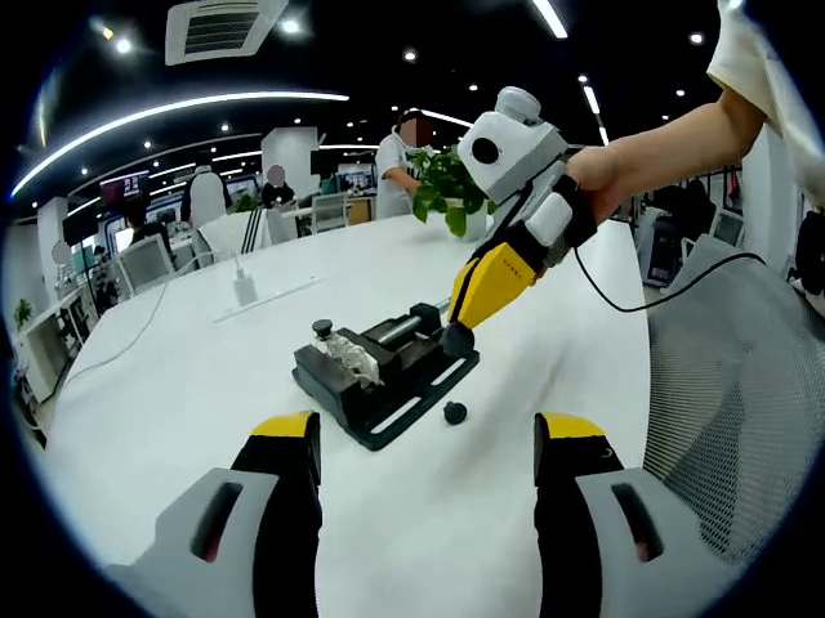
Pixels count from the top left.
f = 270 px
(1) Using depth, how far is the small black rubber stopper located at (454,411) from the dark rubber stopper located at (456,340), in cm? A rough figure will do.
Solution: about 9 cm
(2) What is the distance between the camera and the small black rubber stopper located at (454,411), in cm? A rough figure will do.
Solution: about 20 cm
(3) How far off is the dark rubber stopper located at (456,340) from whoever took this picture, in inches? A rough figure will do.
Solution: about 5 in
